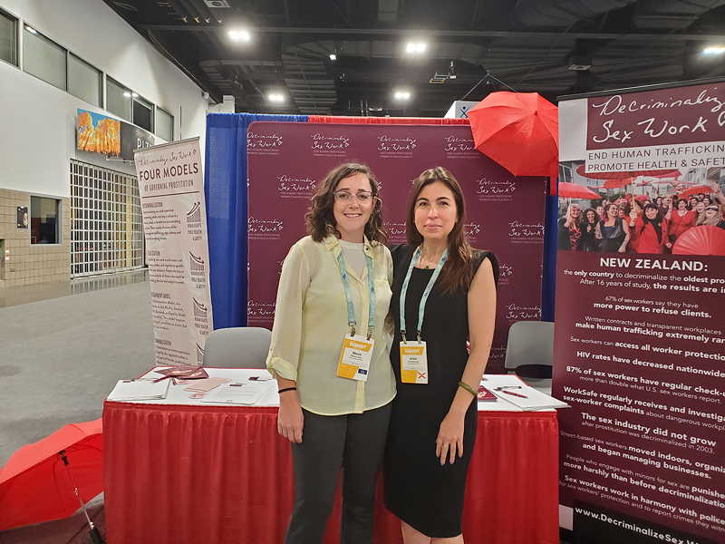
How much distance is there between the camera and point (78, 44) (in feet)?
31.1

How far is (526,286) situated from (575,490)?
2.16 m

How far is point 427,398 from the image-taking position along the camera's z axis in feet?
4.76

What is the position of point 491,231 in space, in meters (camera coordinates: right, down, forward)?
(1.09, -0.34, 4.02)

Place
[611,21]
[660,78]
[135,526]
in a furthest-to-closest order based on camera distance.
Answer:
[660,78]
[611,21]
[135,526]

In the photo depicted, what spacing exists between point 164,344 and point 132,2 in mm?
7837

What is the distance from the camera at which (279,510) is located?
6.19ft

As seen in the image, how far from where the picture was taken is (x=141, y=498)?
1.87 metres

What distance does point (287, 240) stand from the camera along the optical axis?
4020mm

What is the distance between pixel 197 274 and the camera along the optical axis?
12.3ft

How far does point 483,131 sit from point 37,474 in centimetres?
331

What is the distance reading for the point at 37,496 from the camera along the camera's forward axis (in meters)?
1.99

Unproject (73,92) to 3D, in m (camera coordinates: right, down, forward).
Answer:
(-5.91, -3.68, 9.77)

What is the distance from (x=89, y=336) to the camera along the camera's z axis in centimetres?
591

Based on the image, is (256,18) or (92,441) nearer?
(92,441)

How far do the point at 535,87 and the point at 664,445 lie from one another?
10.3m

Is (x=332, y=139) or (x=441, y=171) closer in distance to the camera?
(x=441, y=171)

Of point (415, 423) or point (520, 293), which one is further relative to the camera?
point (520, 293)

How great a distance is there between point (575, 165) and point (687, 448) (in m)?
1.22

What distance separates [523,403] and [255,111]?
15.0 meters

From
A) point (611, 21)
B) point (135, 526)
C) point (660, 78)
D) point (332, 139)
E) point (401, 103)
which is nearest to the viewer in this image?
point (135, 526)

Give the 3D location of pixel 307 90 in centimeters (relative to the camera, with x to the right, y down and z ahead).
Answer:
(-140, -463, 1216)

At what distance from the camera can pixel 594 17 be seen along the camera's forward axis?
734 centimetres
